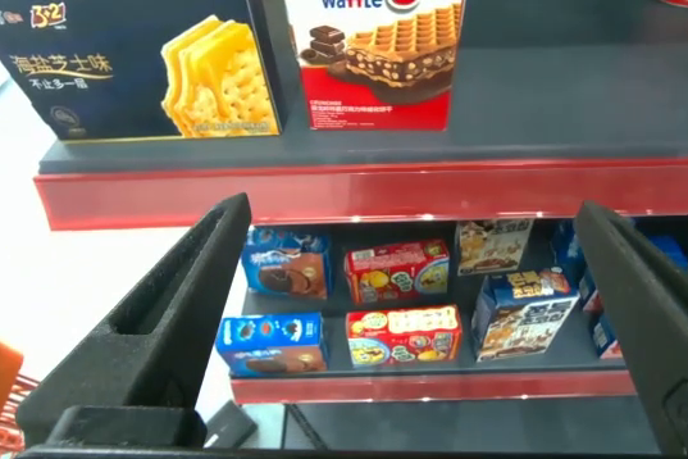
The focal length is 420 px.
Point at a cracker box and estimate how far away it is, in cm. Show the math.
Location: (397, 335)
Endpoints: (349, 340), (460, 332)
Apparent span = √((460 − 349)² + (340 − 332)²) = 111 px
True span ≈ 13.1 cm
Depth = focal length × true span / apparent span = 420 × 13.1 / 111 = 49.6 cm
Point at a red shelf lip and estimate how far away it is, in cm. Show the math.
Location: (537, 187)
Endpoints: (411, 163), (413, 220)
Apparent span = √((413 − 411)² + (220 − 163)²) = 57 px
True span ≈ 3.7 cm
Depth = focal length × true span / apparent span = 420 × 3.7 / 57 = 27.3 cm
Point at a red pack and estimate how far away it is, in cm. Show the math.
Location: (395, 271)
Endpoints: (347, 277), (448, 265)
Apparent span = √((448 − 347)² + (277 − 265)²) = 102 px
True span ≈ 13.6 cm
Depth = focal length × true span / apparent span = 420 × 13.6 / 102 = 56.0 cm
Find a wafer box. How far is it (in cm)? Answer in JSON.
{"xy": [130, 69], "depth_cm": 23.5}
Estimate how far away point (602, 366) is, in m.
0.531
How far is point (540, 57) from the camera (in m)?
0.303
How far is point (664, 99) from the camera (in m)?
0.270
